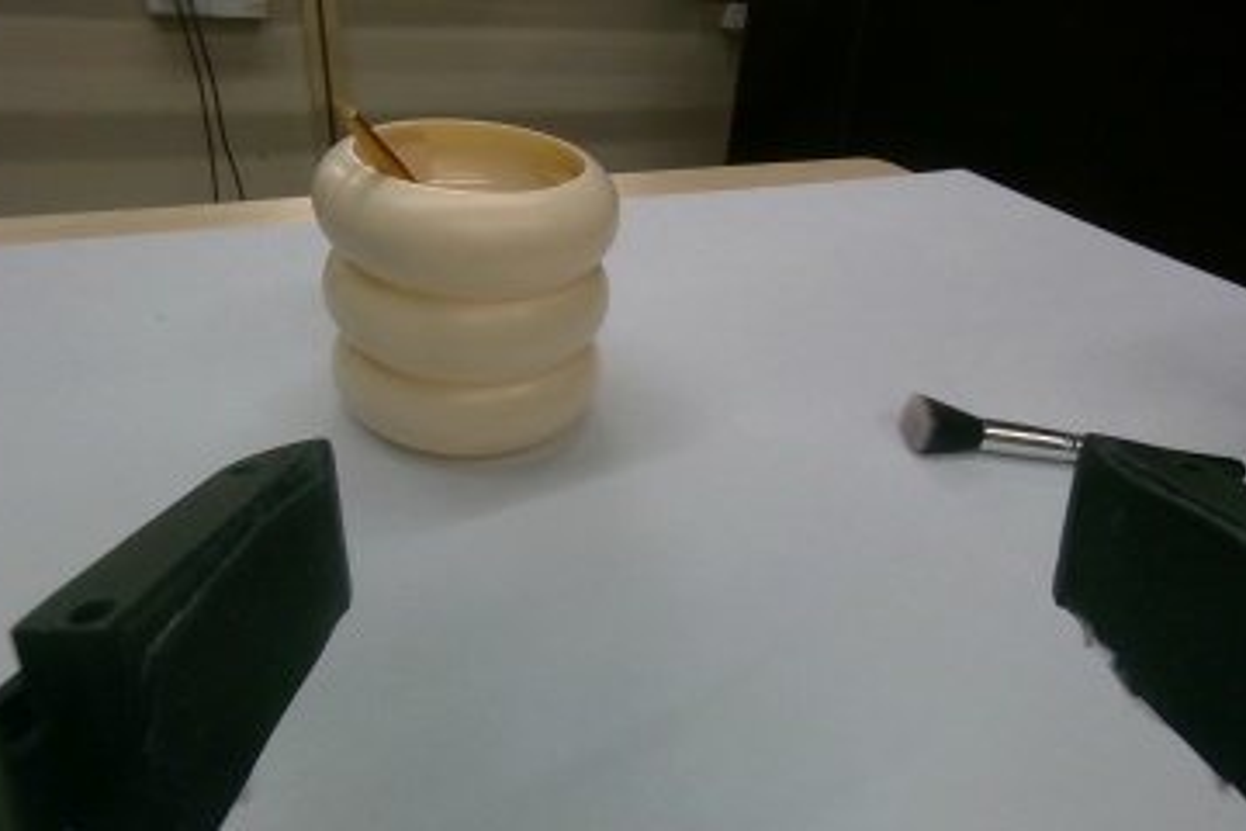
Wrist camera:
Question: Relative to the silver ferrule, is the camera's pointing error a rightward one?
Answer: No.

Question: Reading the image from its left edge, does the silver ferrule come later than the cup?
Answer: Yes.

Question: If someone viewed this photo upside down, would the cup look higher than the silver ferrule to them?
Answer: No.

